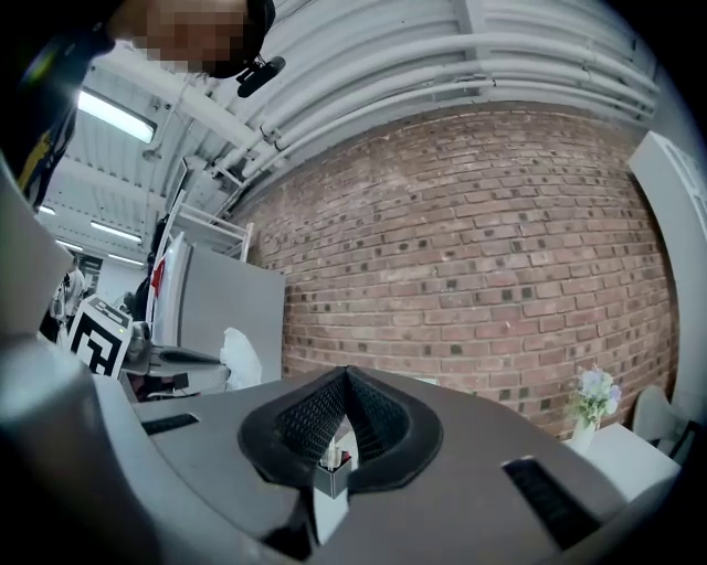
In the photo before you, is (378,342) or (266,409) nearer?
(266,409)

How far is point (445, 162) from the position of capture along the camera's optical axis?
2.057ft

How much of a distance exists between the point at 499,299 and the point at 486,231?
10.18 inches

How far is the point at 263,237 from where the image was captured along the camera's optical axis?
117.3 cm

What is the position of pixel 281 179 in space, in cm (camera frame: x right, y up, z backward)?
(-63.0, 91.0, -125.9)

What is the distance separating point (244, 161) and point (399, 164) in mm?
1301

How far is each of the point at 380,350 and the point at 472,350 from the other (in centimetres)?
33.7

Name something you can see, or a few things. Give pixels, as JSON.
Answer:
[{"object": "pen holder", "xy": [333, 469]}, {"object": "flowers", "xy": [592, 398]}]

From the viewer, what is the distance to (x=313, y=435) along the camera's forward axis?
6.7 cm

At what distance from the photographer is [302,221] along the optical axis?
3.242 feet

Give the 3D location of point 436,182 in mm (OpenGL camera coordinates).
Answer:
(375, 450, -636)

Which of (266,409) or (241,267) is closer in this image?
(266,409)

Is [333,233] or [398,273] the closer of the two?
[398,273]

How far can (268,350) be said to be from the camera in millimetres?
718

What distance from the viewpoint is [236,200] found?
1551 millimetres

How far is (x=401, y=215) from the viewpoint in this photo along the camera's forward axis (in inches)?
27.15

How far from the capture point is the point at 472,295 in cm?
51.3

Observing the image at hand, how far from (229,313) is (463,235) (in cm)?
95.4
